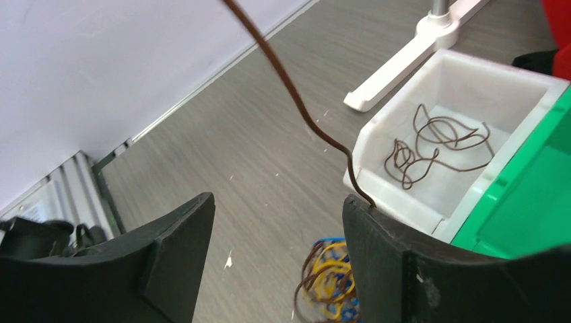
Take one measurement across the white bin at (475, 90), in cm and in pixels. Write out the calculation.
Physical size ≈ 12.3 cm
Opposite edges: (400, 89), (503, 167)
Apparent size = √((503 - 400)² + (167 - 89)²) = 129 px
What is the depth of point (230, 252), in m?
0.36
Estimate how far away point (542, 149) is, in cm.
30.2
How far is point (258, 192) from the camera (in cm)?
39.2
